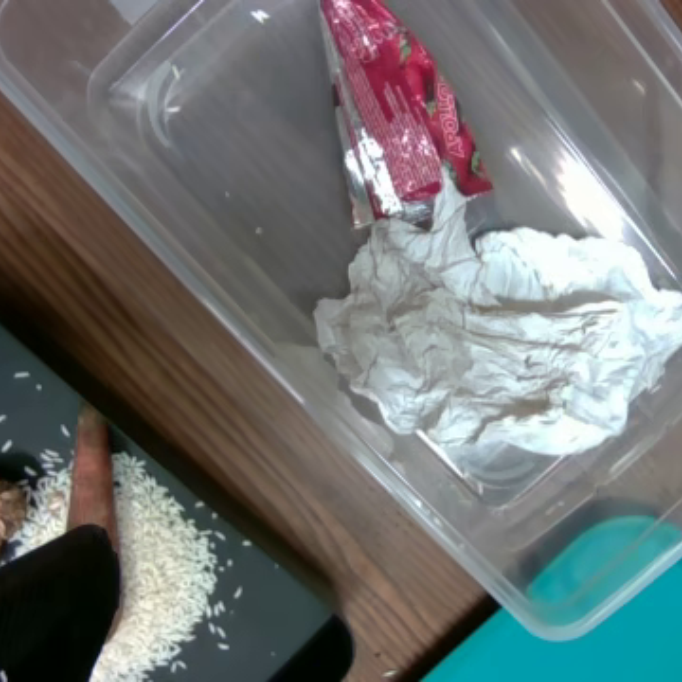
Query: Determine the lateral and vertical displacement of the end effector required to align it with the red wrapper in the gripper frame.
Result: 0.4 centimeters left and 3.6 centimeters up, then it's aligned.
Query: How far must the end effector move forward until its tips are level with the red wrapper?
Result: 21.3 centimeters or so.
